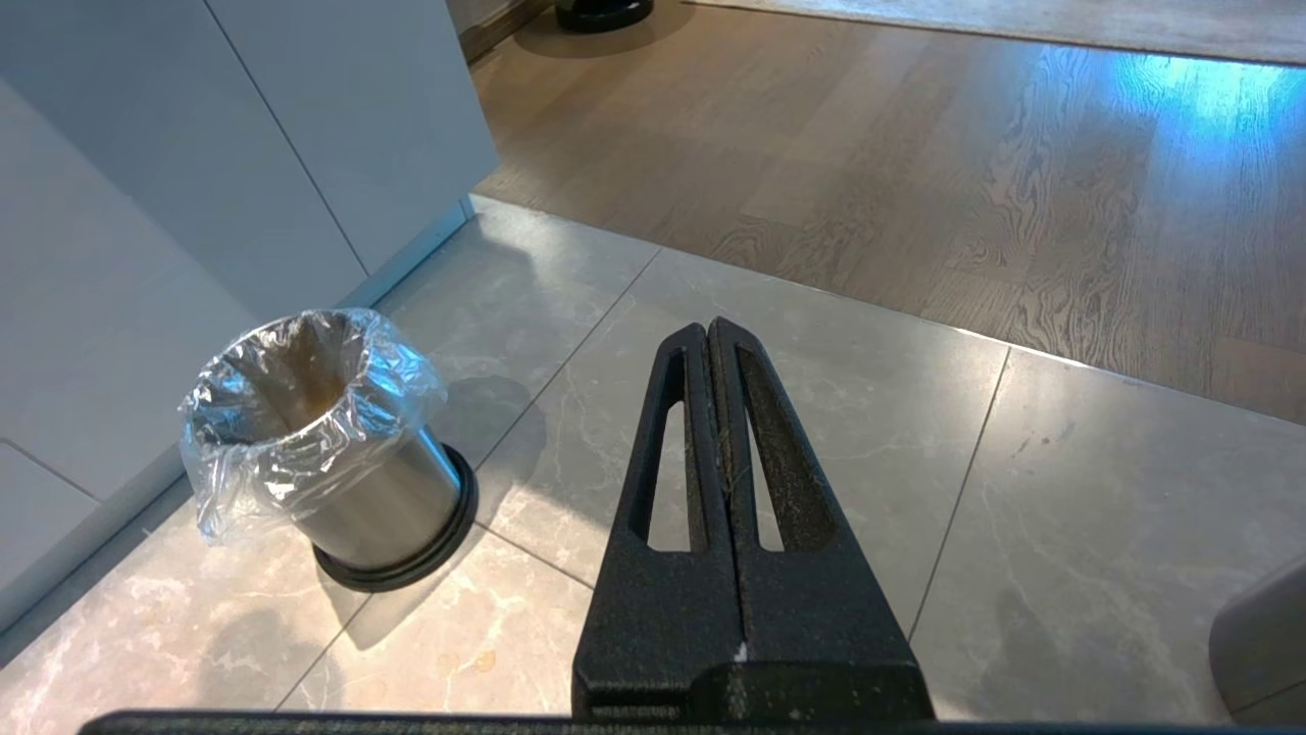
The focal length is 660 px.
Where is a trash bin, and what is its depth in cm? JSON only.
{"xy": [328, 450], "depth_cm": 62.3}
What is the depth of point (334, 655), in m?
0.78
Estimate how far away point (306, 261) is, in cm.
96.6
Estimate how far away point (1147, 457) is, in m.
0.79
